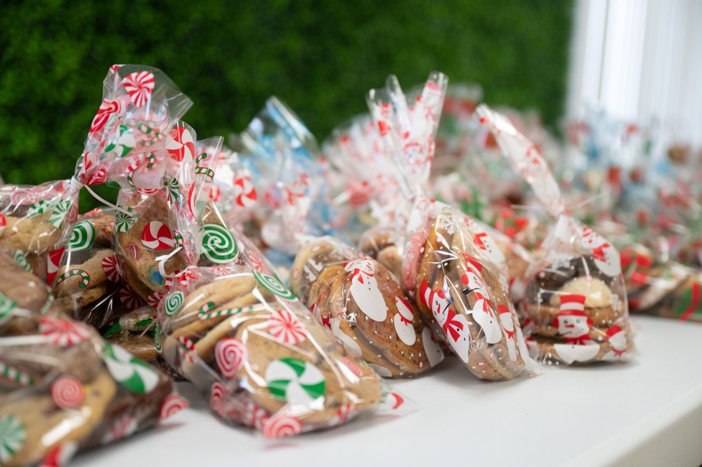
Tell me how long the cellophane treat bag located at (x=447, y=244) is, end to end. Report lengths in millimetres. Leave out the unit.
225
